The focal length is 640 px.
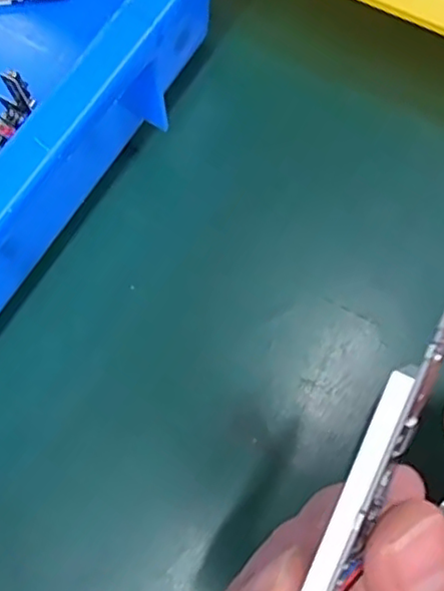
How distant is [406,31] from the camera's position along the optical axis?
0.257 meters

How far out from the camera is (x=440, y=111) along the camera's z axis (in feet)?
0.872

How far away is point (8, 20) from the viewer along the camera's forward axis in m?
0.275

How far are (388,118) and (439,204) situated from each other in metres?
0.042

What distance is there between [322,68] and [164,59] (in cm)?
6.8

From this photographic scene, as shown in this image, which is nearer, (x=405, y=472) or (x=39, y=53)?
(x=405, y=472)

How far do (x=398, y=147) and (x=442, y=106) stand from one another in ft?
0.076

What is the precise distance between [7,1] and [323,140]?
0.151 m

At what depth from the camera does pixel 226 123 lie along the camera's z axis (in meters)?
0.274

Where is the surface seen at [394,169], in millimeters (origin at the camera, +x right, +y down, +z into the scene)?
(73, -54, 275)

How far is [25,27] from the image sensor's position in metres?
0.276

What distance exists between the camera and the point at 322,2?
26.2 cm

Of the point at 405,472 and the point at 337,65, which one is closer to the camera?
the point at 405,472

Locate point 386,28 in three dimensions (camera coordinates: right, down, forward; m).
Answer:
(0.066, -0.108, 0.259)

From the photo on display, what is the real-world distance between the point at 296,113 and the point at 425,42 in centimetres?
5.7

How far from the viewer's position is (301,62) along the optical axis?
27.0 cm

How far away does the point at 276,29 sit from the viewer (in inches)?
10.60

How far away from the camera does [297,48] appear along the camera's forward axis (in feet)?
0.885

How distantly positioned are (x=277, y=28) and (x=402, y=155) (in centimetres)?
7.5

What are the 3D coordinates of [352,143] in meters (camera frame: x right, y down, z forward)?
(0.055, -0.065, 0.275)
